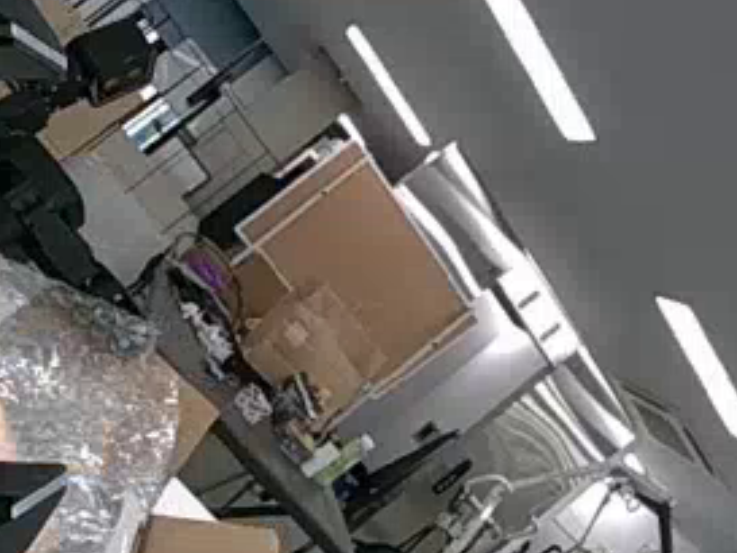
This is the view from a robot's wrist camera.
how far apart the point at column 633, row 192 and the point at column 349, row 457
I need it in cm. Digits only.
249.4
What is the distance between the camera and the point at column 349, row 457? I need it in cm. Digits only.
160.0
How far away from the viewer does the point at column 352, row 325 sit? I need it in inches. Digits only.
76.5
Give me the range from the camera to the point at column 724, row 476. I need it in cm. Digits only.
495.1
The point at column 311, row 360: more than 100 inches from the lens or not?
no
